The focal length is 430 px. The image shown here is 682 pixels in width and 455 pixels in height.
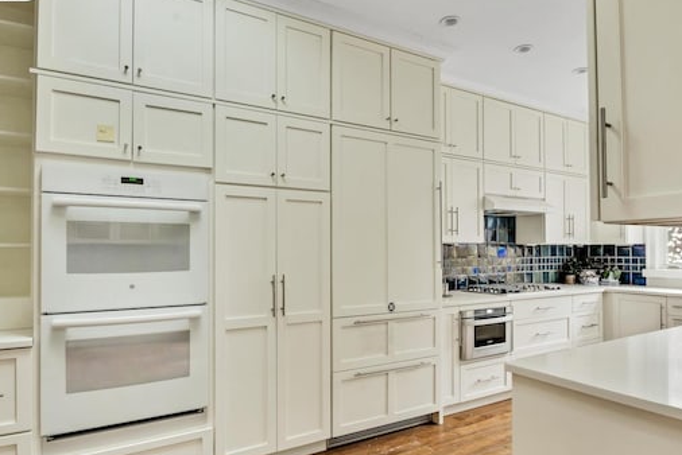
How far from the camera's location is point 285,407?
2.45 metres

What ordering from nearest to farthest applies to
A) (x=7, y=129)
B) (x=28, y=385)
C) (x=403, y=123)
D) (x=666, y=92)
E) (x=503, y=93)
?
(x=666, y=92) → (x=28, y=385) → (x=7, y=129) → (x=403, y=123) → (x=503, y=93)

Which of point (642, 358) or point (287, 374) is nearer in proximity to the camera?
point (642, 358)

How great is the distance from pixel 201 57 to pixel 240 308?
4.47 ft

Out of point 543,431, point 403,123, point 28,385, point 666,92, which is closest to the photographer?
point 666,92

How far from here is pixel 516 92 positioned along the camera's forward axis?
13.4 feet

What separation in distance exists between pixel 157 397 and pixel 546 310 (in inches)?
128

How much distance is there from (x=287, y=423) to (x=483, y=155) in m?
2.70

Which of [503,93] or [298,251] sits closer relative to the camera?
[298,251]

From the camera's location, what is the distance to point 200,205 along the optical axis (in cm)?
222

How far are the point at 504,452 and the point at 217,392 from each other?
71.2 inches

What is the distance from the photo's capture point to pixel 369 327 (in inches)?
110

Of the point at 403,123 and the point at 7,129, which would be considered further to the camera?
the point at 403,123

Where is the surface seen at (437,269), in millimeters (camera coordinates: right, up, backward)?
(688, -306, -3131)

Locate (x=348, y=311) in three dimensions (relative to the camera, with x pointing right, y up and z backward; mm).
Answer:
(44, -527, -2697)

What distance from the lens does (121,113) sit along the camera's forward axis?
2079 mm

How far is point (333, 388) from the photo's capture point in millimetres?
2635

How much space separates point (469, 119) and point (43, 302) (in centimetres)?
330

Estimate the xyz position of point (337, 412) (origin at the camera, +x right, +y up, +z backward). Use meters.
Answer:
(-0.02, -1.14, -2.64)

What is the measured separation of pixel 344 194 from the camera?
107 inches

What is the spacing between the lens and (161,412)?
2101mm

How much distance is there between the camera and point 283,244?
2.48 metres

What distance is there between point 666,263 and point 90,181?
207 inches
